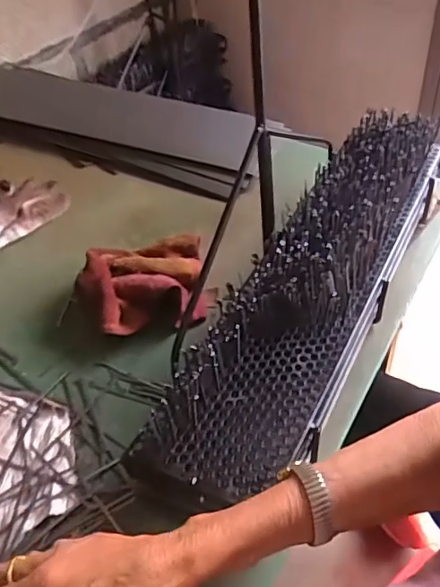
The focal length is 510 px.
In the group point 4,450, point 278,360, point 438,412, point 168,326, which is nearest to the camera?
point 438,412

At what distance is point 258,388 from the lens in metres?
0.490

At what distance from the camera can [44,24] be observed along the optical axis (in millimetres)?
1443

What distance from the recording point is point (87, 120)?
1072 mm

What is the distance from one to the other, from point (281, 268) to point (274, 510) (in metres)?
0.270

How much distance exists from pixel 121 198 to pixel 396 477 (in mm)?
704

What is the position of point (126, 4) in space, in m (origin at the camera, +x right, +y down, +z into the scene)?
(-0.255, -0.841, 1.601)

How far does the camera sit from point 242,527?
0.337 metres

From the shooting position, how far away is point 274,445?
1.451 feet

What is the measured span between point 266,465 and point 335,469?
87 mm

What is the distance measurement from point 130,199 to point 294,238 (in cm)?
41.9

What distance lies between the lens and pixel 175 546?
0.335 m

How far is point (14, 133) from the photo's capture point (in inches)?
39.28

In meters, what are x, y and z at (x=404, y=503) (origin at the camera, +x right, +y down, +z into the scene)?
(0.134, 0.151, 0.345)

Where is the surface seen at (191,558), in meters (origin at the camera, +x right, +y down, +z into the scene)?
(-0.016, 0.168, 0.323)

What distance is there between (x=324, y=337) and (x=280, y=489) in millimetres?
209

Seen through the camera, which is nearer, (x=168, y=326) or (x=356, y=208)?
(x=356, y=208)

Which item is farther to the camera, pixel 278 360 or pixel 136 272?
pixel 136 272

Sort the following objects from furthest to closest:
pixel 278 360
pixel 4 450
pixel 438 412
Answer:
1. pixel 4 450
2. pixel 278 360
3. pixel 438 412

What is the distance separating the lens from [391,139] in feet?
2.264

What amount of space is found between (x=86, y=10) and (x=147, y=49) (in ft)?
0.618

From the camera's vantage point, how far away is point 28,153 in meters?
0.983
